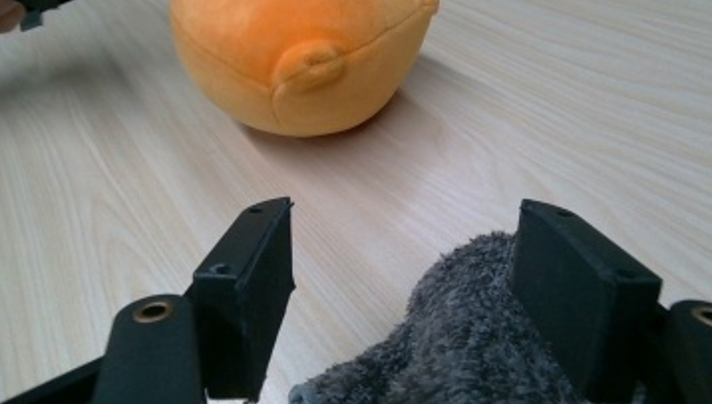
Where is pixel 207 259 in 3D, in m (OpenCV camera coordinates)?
(-0.025, 0.010, 0.074)

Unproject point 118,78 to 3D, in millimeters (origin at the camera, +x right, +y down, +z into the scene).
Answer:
(-195, -101, 355)

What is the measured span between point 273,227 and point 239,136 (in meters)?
0.204

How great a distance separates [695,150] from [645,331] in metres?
0.195

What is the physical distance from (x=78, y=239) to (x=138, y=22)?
0.897ft

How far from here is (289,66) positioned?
198 millimetres

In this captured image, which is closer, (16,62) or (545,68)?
(545,68)

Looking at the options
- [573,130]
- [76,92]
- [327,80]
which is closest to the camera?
[327,80]

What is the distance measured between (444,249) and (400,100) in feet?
0.381

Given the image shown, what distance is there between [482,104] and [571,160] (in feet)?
0.212

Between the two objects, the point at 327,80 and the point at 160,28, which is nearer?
the point at 327,80

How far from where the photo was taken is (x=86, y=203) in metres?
0.260

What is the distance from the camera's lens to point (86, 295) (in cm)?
21.5

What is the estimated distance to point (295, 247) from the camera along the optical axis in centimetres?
21.3

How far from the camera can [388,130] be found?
0.846ft

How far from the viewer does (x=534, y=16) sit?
1.030 feet

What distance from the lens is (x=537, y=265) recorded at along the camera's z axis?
0.090 m

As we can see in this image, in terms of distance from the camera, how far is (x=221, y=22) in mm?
202

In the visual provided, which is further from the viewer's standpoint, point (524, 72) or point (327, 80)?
point (524, 72)

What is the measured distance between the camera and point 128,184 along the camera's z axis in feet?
0.870

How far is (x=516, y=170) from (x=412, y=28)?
0.296 ft

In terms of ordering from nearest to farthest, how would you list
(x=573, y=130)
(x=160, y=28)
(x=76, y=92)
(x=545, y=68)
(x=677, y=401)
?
(x=677, y=401)
(x=573, y=130)
(x=545, y=68)
(x=76, y=92)
(x=160, y=28)

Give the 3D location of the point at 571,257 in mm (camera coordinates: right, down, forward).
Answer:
(39, 10, 78)
